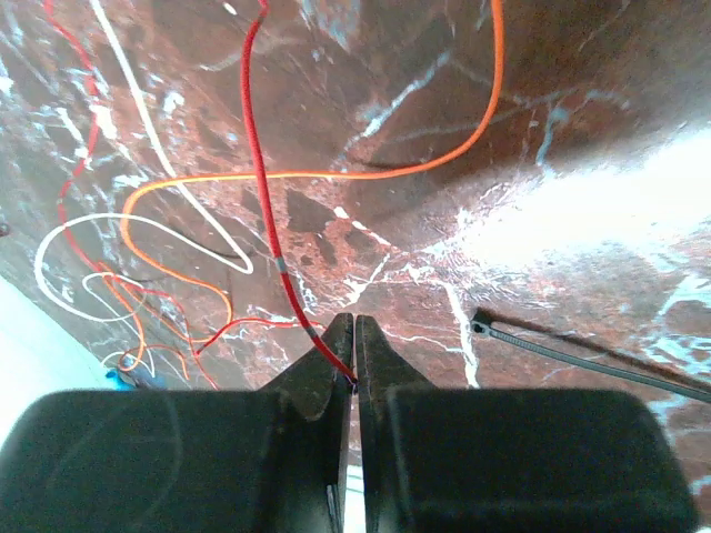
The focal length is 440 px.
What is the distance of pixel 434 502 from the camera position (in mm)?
29

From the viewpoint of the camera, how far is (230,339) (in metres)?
0.344

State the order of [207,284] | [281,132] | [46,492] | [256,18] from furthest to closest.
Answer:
[207,284] > [281,132] > [256,18] > [46,492]

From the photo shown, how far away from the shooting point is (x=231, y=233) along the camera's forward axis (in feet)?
0.790

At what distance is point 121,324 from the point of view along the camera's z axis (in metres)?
0.476

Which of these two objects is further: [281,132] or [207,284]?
[207,284]

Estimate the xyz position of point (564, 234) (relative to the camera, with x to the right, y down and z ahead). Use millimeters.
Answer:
(67, -11, 140)

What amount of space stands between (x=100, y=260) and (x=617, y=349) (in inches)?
15.32

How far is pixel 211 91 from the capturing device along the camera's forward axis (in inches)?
7.00

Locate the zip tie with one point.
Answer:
[578, 360]

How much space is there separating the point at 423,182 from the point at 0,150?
0.348 m

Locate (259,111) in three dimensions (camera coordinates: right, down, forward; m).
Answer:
(-0.039, -0.063, 0.171)

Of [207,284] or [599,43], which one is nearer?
[599,43]

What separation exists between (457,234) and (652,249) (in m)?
0.061

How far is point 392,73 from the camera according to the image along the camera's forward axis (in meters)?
0.134

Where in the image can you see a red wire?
(268, 212)

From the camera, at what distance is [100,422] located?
3.2 centimetres

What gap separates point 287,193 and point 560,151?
115 mm

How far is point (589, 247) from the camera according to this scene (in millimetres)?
139
